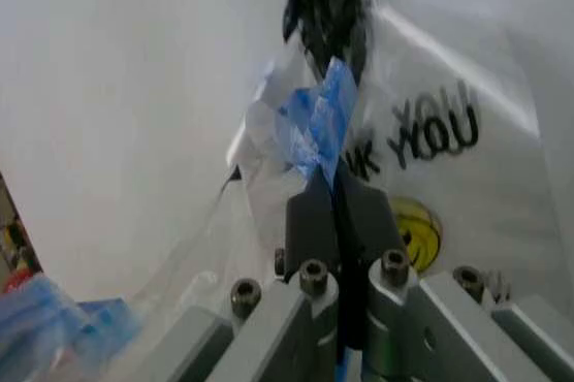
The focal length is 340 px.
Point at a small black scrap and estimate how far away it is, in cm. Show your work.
Position in the image: (325, 6)
Opposite edges: (286, 5), (367, 8)
Apparent span = √((367 − 286)² + (8 − 5)²) = 81 px
Actual span ≈ 8.4 cm
Distance = focal length × actual span / apparent span = 340 × 8.4 / 81 = 35.3 cm
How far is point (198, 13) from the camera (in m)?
0.445
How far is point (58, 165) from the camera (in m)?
0.639
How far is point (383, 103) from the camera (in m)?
0.350
